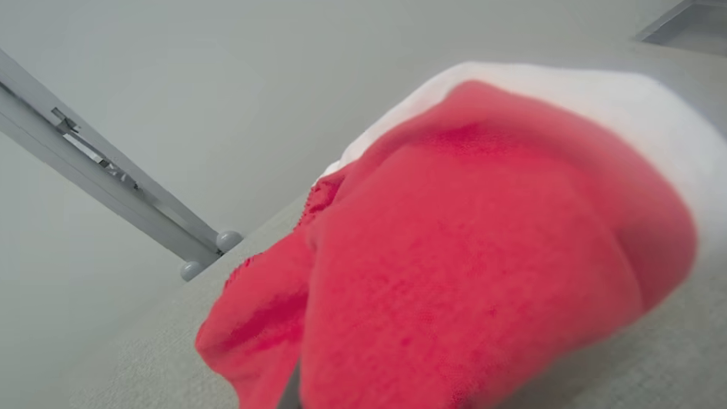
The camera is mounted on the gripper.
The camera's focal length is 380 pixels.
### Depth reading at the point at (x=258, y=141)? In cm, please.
~55.9 centimeters

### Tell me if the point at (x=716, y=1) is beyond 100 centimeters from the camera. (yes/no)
no

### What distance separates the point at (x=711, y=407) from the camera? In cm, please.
~9.8 centimeters

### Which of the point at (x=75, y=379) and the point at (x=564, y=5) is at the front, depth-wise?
the point at (x=75, y=379)

